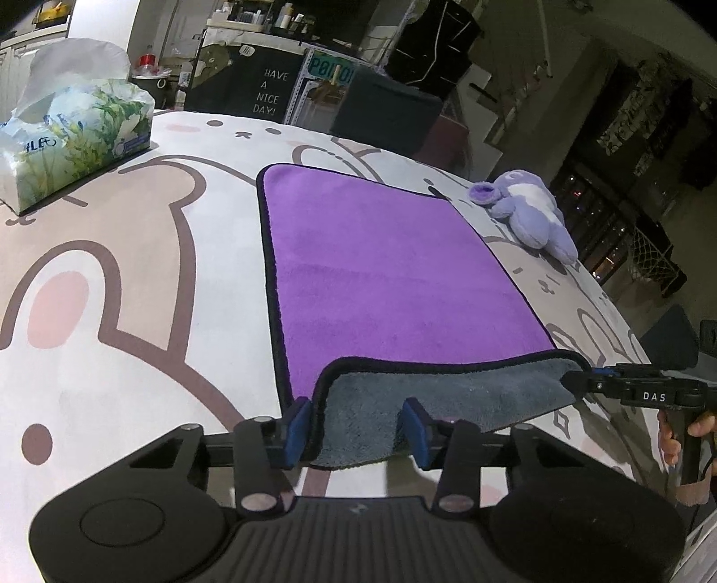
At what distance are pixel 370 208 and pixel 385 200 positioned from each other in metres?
0.042

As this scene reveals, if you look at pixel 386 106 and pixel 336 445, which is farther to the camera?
pixel 386 106

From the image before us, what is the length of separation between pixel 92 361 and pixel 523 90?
2.691m

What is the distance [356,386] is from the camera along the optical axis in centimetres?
17.4

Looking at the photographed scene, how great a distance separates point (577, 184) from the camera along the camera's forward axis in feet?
7.624

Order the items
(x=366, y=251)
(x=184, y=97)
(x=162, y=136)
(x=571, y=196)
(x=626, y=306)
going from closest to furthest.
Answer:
1. (x=366, y=251)
2. (x=162, y=136)
3. (x=184, y=97)
4. (x=626, y=306)
5. (x=571, y=196)

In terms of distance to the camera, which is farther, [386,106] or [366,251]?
[386,106]

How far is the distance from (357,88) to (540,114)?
2409 mm

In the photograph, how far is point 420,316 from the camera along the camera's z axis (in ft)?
0.846

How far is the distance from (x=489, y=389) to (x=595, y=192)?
9.932 ft

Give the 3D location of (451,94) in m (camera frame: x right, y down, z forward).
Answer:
(0.602, -1.483, 1.695)

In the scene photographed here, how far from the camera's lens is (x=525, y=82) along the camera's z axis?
167.6 centimetres

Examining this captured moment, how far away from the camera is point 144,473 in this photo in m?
0.061

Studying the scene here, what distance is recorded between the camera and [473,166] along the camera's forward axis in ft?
7.246

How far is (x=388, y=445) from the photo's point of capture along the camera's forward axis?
16.7 centimetres

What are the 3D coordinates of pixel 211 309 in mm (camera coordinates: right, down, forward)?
(-89, -11, 192)

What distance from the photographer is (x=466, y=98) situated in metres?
1.733

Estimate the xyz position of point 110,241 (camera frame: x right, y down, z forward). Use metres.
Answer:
(-0.179, -0.063, 0.189)

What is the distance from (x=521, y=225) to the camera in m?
0.477

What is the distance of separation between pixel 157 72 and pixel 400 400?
2161mm

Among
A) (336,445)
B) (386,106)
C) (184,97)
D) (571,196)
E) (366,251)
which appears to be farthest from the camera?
(571,196)

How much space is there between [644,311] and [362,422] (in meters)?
2.392

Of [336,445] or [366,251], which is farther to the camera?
[366,251]
